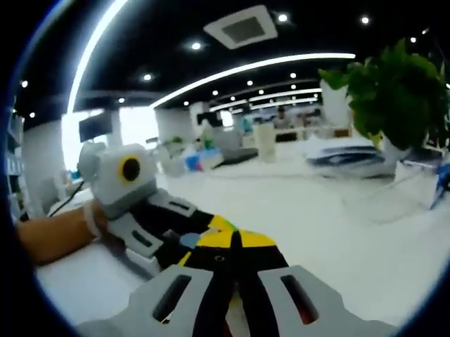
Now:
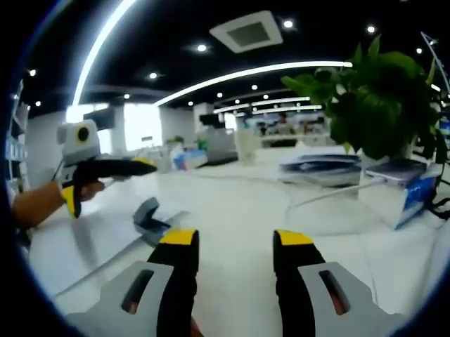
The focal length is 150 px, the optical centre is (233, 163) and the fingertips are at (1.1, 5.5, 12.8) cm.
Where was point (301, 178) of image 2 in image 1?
[334, 172]
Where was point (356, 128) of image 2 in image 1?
[392, 123]
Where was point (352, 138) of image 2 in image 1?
[387, 131]
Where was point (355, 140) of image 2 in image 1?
[390, 133]
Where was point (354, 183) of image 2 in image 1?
[384, 173]
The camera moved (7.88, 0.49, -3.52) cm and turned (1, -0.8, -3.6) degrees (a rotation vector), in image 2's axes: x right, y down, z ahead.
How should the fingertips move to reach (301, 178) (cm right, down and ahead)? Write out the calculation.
In image 1: (334, 172)
Lens distortion: too large to triangulate
Estimated depth ≈ 30.9 cm
Right of the camera ≈ 15.2 cm
Down from the camera ≈ 3.4 cm
Offset = (right, down, depth) - fingertips = (15.2, 3.4, 30.9) - (1.1, 5.5, 12.8) = (14.1, -2.1, 18.1) cm
Is that point where the fingertips would close? no
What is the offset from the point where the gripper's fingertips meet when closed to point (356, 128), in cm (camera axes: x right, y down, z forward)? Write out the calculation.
In image 1: (392, 123)
Lens distortion: too large to triangulate
Estimated depth ≈ 15.6 cm
Right of the camera ≈ 17.8 cm
Down from the camera ≈ -5.0 cm
Offset = (right, down, depth) - fingertips = (17.8, -5.0, 15.6) - (1.1, 5.5, 12.8) = (16.7, -10.5, 2.8) cm
Is that point where the fingertips would close? no
